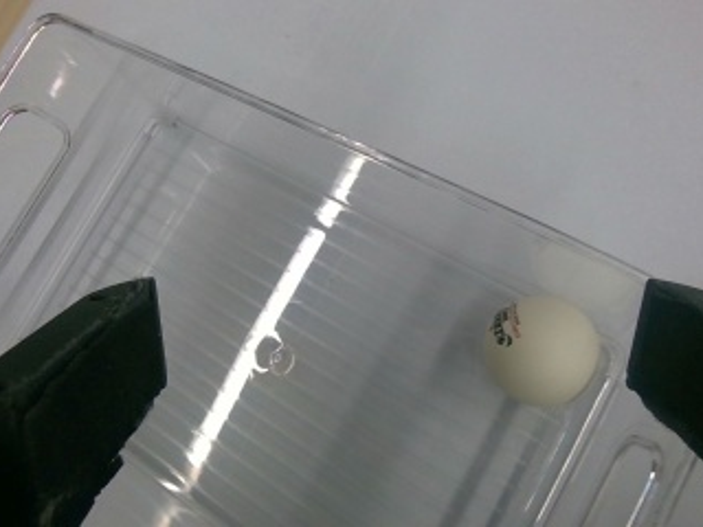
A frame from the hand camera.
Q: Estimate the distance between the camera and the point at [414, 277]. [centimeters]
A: around 21.5 cm
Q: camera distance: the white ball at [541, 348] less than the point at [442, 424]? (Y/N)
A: Y
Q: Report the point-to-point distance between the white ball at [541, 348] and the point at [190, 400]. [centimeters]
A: around 15.9 cm
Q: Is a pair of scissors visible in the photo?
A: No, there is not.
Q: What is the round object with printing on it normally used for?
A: Playing table tennis
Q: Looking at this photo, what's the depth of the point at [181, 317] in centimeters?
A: around 23.3 cm
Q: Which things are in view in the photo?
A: Clear plastic bin, white ball, black gripper fingers
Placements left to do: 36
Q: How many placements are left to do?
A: There are 36 placements left to do.
